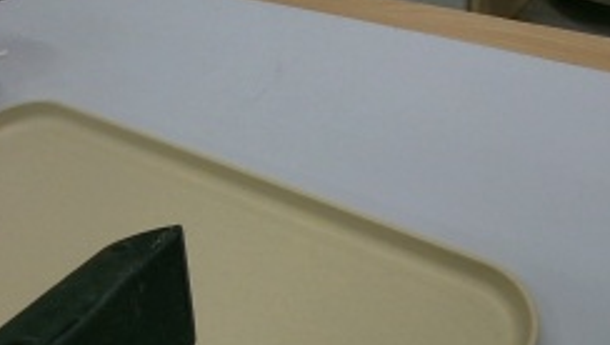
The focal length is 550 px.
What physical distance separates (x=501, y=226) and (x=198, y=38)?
0.316 m

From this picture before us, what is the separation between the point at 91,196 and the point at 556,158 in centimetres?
26.7

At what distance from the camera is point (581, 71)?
0.365 metres

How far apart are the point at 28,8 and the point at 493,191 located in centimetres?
49.5

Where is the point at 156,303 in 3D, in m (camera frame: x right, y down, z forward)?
(-0.021, 0.019, 0.080)

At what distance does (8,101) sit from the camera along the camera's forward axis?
1.432 ft

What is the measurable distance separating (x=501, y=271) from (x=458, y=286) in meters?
0.021

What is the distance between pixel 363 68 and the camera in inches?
15.97

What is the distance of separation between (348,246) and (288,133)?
110mm

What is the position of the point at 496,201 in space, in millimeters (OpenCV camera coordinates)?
(102, 15, 278)

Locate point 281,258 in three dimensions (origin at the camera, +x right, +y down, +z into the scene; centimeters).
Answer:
(-1.1, 4.3, 26.9)

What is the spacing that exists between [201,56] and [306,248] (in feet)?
0.782

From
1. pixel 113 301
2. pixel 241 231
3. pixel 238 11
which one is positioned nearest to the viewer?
pixel 113 301

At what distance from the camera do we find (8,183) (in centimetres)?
35.2

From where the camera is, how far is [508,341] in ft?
0.693

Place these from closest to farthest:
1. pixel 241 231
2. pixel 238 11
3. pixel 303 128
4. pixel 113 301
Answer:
1. pixel 113 301
2. pixel 241 231
3. pixel 303 128
4. pixel 238 11

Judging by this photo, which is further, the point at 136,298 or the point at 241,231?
the point at 241,231

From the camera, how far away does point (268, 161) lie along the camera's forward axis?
0.335 m

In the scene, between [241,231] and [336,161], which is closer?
[241,231]

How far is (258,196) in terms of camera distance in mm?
305

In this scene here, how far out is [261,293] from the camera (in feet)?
0.834

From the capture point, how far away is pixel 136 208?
1.037ft

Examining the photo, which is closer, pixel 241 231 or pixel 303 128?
pixel 241 231
